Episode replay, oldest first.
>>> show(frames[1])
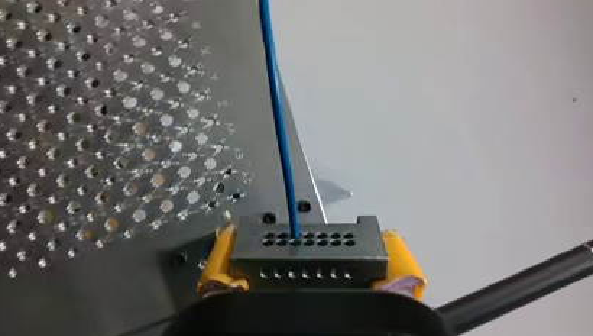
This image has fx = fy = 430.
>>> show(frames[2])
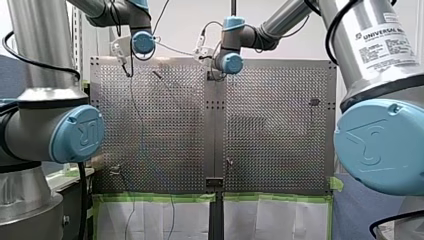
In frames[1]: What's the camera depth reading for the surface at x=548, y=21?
about 0.419 meters
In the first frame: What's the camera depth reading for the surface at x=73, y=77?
about 0.316 meters
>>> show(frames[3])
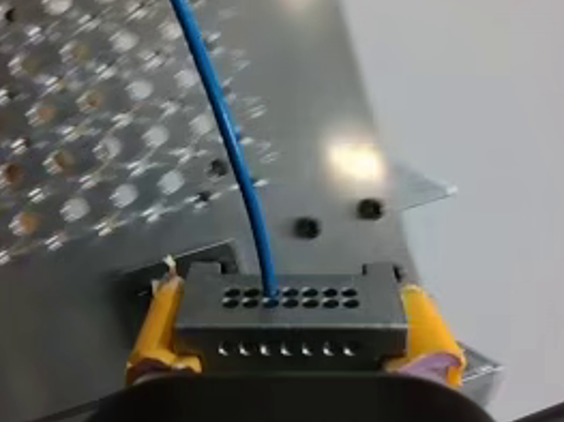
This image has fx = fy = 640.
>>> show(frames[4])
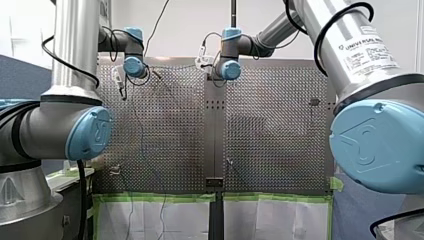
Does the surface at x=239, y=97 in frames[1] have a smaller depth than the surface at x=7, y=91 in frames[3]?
nope
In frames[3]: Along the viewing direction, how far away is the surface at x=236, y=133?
about 0.269 meters
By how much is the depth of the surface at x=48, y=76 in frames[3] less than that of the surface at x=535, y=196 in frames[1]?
0.166 meters
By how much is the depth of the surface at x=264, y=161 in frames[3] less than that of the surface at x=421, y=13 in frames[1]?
0.113 meters
